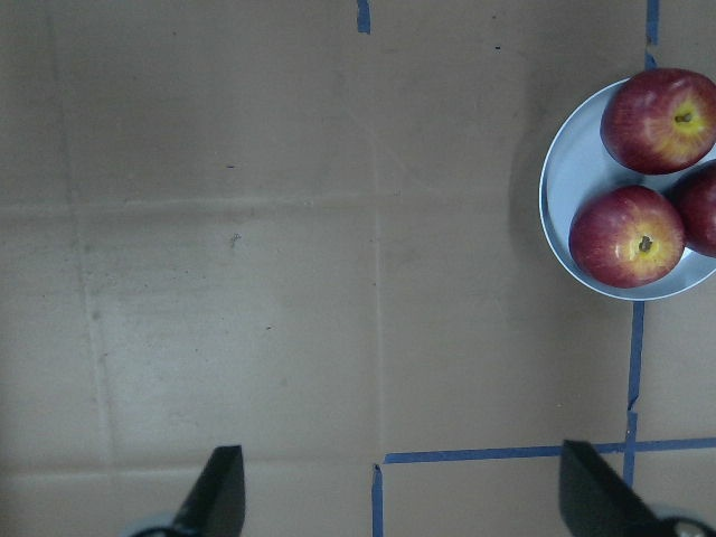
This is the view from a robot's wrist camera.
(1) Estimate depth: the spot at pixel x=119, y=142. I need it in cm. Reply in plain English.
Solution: The spot at pixel x=119, y=142 appears at a camera distance of 42.6 cm.
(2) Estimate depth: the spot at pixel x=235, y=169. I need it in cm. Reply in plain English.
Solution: The spot at pixel x=235, y=169 appears at a camera distance of 43.2 cm.
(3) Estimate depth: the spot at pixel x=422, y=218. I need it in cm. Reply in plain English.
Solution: The spot at pixel x=422, y=218 appears at a camera distance of 44.3 cm.
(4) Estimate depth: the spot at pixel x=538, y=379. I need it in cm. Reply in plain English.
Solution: The spot at pixel x=538, y=379 appears at a camera distance of 47.0 cm.
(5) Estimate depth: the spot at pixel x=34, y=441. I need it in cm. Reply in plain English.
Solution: The spot at pixel x=34, y=441 appears at a camera distance of 46.6 cm.
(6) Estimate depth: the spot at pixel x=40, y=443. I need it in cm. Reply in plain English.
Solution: The spot at pixel x=40, y=443 appears at a camera distance of 46.7 cm.
